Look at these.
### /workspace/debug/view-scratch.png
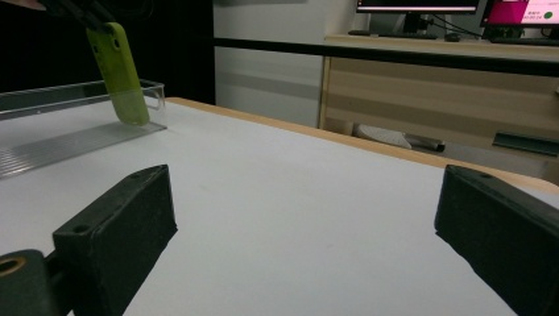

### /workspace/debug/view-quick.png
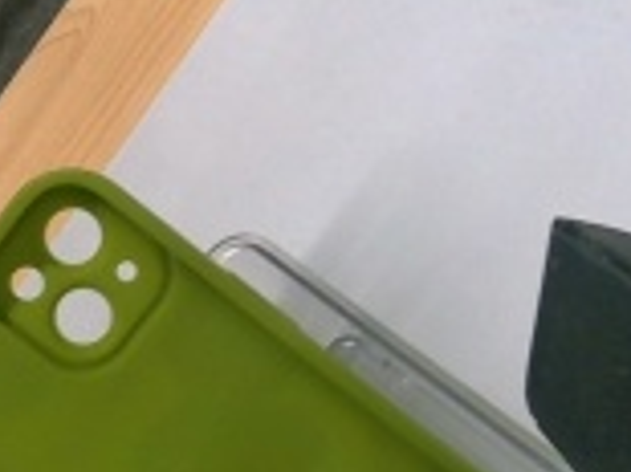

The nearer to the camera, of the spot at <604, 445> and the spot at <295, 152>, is the spot at <604, 445>.
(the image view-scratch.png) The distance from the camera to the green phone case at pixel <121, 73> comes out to 17.4 inches.
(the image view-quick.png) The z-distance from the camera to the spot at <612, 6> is 10.6 inches.
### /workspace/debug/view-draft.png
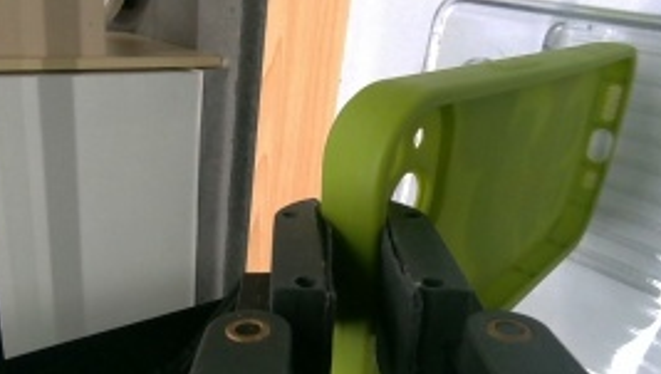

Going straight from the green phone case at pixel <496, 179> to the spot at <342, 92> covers 7.0 inches.
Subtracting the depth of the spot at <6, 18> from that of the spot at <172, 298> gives 19.1 inches.
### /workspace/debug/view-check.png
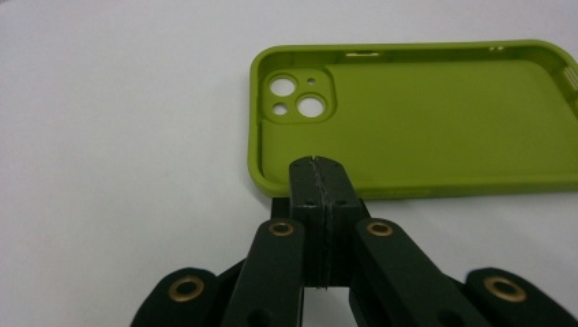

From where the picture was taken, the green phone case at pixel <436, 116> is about 5.0 inches away.
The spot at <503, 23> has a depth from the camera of 6.7 inches.
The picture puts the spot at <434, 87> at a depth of 5.4 inches.
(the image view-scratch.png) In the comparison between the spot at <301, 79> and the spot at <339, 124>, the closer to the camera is the spot at <301, 79>.
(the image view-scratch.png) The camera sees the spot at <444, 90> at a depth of 48.4 inches.
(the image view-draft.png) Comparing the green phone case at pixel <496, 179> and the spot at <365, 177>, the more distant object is the green phone case at pixel <496, 179>.
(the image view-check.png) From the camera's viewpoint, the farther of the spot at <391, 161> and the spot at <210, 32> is the spot at <210, 32>.
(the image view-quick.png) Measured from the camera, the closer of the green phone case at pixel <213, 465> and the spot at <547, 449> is the green phone case at pixel <213, 465>.
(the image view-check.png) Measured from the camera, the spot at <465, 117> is 5.0 inches away.
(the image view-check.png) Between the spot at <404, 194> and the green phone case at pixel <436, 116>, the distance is 1.8 inches.
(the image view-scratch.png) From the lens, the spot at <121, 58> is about 16.7 inches away.
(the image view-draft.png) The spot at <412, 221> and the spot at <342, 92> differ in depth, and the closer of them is the spot at <412, 221>.
